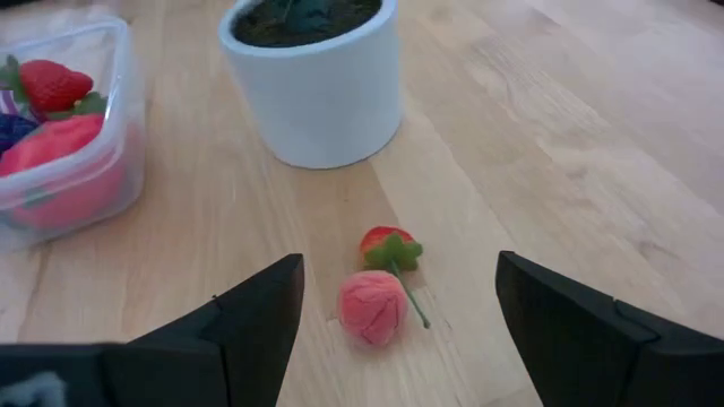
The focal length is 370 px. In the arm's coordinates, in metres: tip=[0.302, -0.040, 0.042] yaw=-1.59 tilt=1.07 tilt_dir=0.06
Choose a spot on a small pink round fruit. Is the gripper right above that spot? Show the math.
Small pink round fruit: pixel (373, 299)
Where the gripper would land: (407, 327)
Error right in the picture ~ -0.012 m
Error up in the picture ~ 0.007 m
Picture right, in the arm's axes = (cos(yaw), sin(yaw)) = (cos(-1.59), sin(-1.59)) = (-0.019, -1.000)
Picture up, in the arm's axes = (-sin(yaw), cos(yaw)) = (1.000, -0.019)
Move = error right * picture right + error up * picture up = -0.012 * (-0.019, -1.000) + 0.007 * (1.000, -0.019) = (0.007, 0.012) m
New position = tip + move = (0.302, -0.040) + (0.007, 0.012) = (0.309, -0.028) m
Distance to move = sqrt(0.007**2 + 0.012**2) = 0.014 m
Lined up (within 0.02 m)? 0.014 < 0.02, so yes
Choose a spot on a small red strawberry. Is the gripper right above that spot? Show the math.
Small red strawberry: pixel (390, 250)
Where the gripper would land: (407, 327)
Error right in the picture ~ -0.005 m
Error up in the picture ~ 0.032 m
Picture right, in the arm's axes = (cos(yaw), sin(yaw)) = (cos(-1.59), sin(-1.59)) = (-0.019, -1.000)
Picture up, in the arm's axes = (-sin(yaw), cos(yaw)) = (1.000, -0.019)
Move = error right * picture right + error up * picture up = -0.005 * (-0.019, -1.000) + 0.032 * (1.000, -0.019) = (0.032, 0.004) m
New position = tip + move = (0.302, -0.040) + (0.032, 0.004) = (0.334, -0.036) m
Distance to move = sqrt(0.032**2 + 0.004**2) = 0.032 m
Lined up (within 0.02 m)? 0.032 >= 0.02, so no
